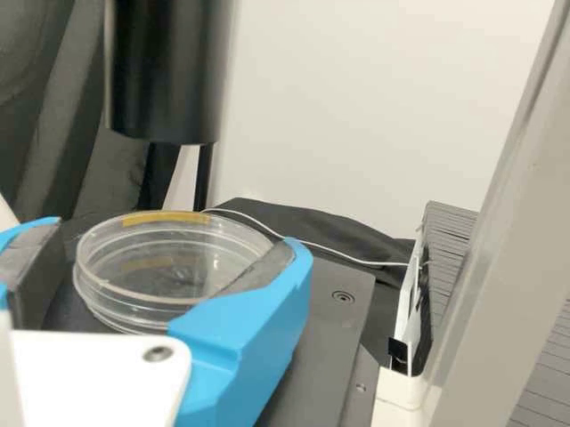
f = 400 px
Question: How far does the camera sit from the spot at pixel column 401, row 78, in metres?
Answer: It's roughly 0.658 metres from the lens.

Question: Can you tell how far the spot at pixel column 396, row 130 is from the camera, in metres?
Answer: It's roughly 0.687 metres from the lens.

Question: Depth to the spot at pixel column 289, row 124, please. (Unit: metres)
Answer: It's 0.745 metres away.

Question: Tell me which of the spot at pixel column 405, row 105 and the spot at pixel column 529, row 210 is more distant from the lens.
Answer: My answer is the spot at pixel column 405, row 105.

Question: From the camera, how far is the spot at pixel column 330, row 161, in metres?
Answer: 0.741 metres from the camera.

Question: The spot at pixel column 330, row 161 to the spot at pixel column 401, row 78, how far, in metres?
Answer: 0.182 metres or so.

